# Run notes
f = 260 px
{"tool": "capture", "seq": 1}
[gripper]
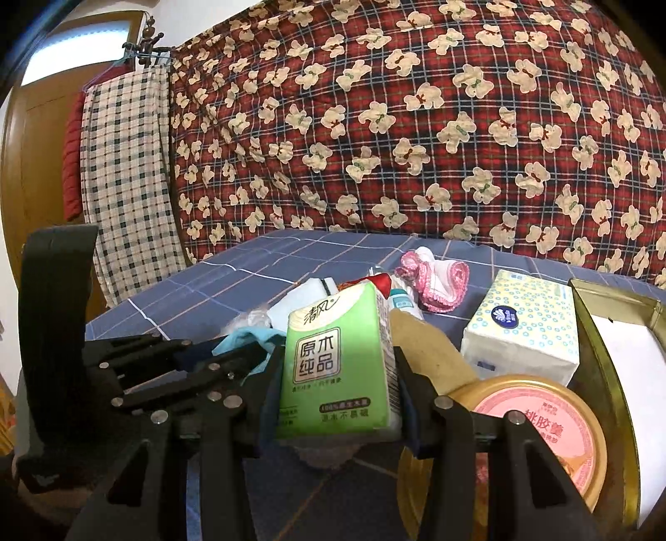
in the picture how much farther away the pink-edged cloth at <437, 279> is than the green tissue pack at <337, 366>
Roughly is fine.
7 inches.
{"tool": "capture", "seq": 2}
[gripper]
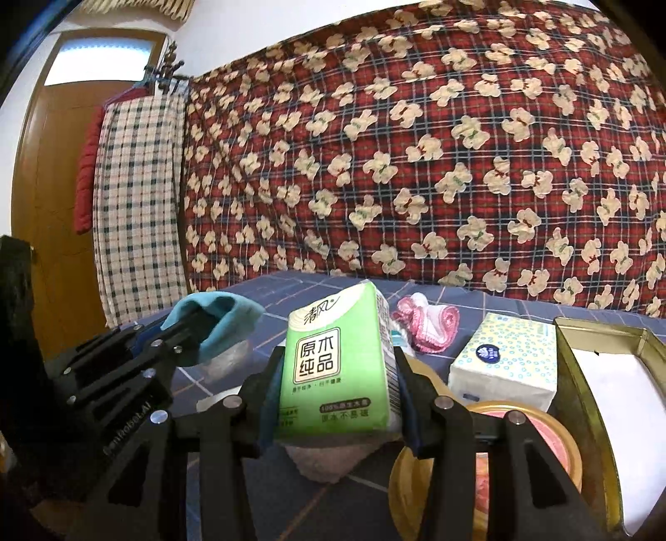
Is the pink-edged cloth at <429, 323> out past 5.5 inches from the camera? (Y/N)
Y.
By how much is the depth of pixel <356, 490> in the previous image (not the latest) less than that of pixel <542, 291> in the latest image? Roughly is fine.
12 inches.
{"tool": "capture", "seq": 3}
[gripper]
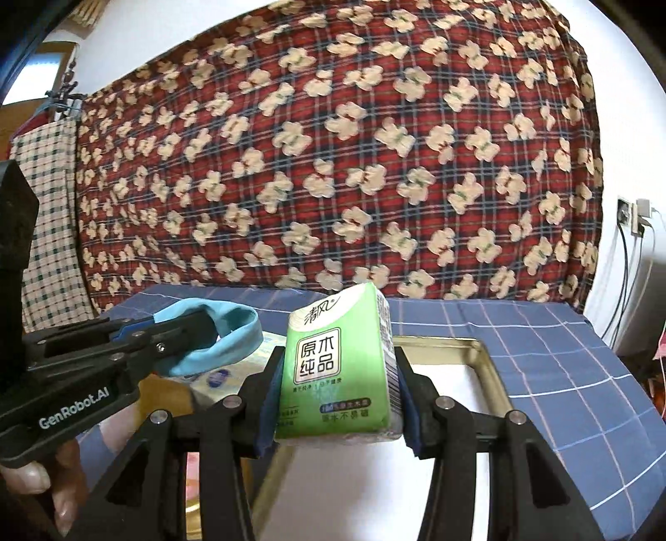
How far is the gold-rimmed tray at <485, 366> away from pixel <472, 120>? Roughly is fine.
17 inches.
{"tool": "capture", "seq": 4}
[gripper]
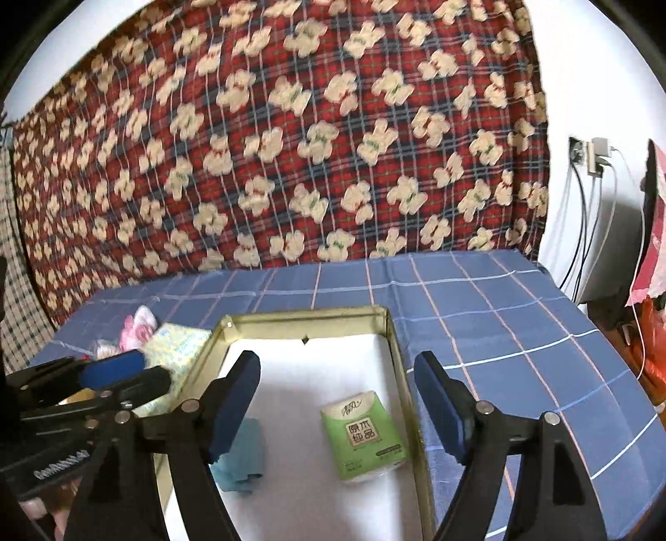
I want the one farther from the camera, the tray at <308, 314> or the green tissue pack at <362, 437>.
The tray.
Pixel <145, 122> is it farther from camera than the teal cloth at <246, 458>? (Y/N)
Y.
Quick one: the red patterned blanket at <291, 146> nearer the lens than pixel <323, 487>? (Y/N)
N.
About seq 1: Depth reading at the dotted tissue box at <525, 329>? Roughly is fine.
6 inches.
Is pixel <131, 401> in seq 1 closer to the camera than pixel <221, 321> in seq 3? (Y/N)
Y.
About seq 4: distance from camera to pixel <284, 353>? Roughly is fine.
11 inches.
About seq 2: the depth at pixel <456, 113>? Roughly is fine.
15 inches.
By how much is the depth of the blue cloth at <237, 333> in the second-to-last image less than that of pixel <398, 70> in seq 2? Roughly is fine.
11 inches.
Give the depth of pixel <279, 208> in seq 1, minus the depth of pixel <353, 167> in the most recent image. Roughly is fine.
10 inches.
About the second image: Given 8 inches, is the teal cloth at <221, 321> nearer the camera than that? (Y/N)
Y.
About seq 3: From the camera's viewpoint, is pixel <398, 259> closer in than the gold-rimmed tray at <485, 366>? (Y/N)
N.
